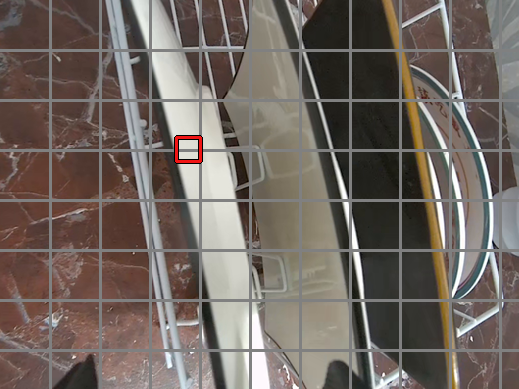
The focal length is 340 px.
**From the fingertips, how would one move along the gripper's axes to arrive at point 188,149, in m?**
0.005 m left; 0.055 m up; 0.025 m forward

